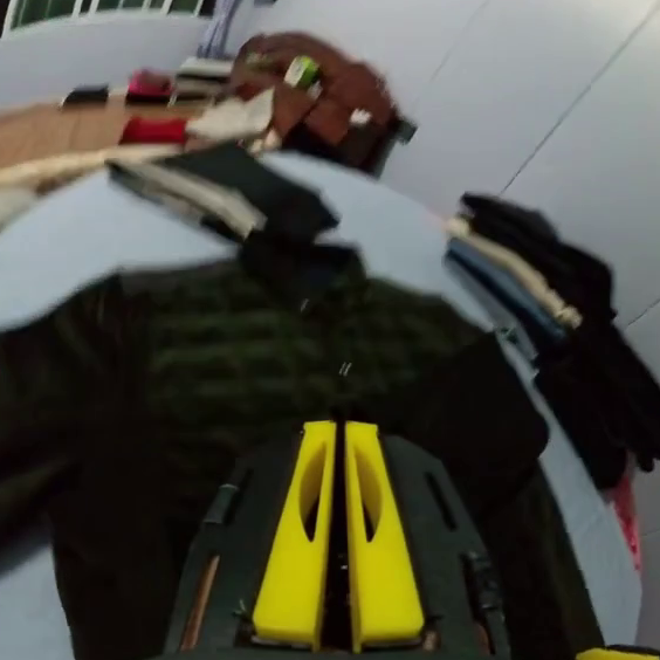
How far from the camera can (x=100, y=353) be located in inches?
10.33

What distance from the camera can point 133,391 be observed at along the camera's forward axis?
0.820 feet

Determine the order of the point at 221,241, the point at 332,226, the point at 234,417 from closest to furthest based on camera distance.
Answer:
the point at 234,417
the point at 221,241
the point at 332,226

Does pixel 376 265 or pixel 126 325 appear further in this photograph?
pixel 376 265

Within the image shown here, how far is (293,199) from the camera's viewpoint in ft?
1.766

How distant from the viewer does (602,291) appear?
1.590 feet

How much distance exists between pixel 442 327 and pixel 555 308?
251mm

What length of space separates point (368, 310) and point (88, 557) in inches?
15.68

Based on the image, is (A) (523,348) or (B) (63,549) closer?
(B) (63,549)

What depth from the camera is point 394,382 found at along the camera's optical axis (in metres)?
0.376

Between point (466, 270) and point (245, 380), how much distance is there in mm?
550

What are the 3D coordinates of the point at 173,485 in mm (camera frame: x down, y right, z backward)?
(109, -120, -211)

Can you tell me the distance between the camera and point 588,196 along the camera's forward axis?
2.338 feet

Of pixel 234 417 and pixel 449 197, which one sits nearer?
pixel 234 417

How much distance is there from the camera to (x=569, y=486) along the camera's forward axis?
0.411 metres

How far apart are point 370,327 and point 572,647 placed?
50.8cm

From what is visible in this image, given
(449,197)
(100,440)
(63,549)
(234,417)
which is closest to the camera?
(63,549)

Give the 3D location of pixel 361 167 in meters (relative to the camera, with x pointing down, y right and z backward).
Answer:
(-0.673, 0.122, -1.314)

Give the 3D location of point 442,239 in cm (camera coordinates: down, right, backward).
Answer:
(-23.1, 26.9, -78.5)

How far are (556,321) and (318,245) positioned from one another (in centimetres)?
44.3

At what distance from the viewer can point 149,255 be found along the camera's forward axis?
38.4 centimetres

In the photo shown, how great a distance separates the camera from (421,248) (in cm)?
69.0

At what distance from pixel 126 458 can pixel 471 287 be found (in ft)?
2.204
